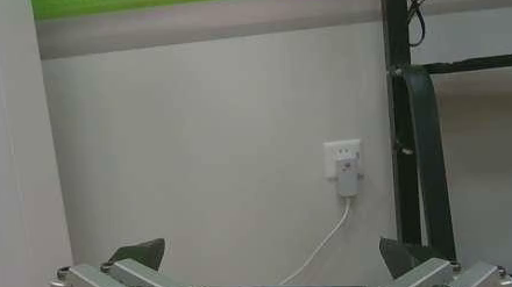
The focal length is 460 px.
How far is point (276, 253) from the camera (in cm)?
106.5
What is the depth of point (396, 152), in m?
0.91
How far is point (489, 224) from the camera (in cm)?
106.9
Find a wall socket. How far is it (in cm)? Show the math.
Pixel: (345, 148)
Endpoints: (323, 161), (360, 157)
Span in pixels = √((360 - 323)² + (161 - 157)²) = 37 px
Real span ≈ 8.3 cm
Distance = focal length × real span / span in pixels = 460 × 8.3 / 37 = 103.2 cm
